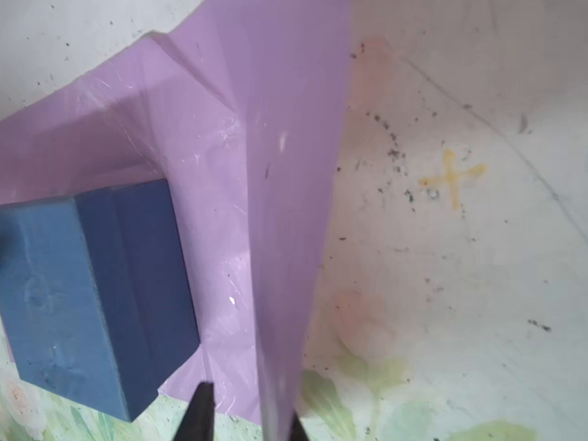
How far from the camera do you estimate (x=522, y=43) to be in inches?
5.77

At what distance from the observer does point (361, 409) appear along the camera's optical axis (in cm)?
21.3

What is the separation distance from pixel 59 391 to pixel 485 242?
27.3 centimetres

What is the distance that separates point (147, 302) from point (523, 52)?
0.730 ft

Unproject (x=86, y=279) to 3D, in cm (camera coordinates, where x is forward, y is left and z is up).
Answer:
(16.1, 11.5, -3.1)

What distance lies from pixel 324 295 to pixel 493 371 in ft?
0.289

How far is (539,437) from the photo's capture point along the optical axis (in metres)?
0.183

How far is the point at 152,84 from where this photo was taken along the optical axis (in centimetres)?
20.5

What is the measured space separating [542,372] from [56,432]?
516mm

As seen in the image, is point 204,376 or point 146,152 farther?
point 204,376

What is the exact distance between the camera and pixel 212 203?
0.212 meters

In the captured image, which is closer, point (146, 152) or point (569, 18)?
point (569, 18)

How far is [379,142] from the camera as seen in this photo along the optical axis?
0.171m

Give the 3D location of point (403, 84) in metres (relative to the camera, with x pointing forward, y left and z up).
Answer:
(0.162, -0.050, 0.060)

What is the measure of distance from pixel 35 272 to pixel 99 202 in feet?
0.240

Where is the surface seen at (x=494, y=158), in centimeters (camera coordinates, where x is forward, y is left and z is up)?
(15.9, -8.6, 2.6)

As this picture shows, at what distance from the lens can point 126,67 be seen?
208mm

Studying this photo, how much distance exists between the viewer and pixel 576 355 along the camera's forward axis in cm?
16.9

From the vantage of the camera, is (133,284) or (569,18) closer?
(569,18)

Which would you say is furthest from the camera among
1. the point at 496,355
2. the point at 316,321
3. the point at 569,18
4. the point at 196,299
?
the point at 196,299

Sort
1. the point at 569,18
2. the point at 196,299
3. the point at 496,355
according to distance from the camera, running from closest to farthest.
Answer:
the point at 569,18 → the point at 496,355 → the point at 196,299

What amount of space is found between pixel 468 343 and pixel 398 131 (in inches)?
4.21

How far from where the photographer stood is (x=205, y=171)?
20.8 cm
